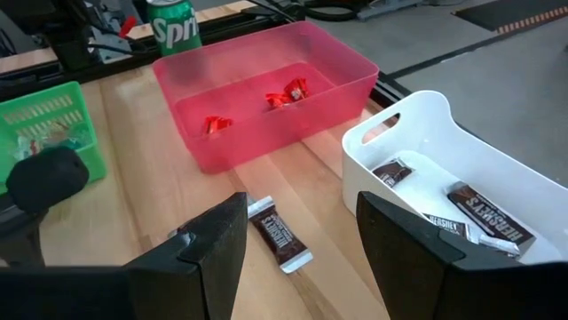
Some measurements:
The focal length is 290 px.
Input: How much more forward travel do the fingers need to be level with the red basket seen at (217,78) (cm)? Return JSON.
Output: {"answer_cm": 37.0}
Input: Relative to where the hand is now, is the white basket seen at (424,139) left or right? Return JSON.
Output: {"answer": "right"}
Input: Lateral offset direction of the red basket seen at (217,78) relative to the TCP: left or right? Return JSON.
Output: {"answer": "left"}
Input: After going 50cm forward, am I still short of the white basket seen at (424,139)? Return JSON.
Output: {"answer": false}
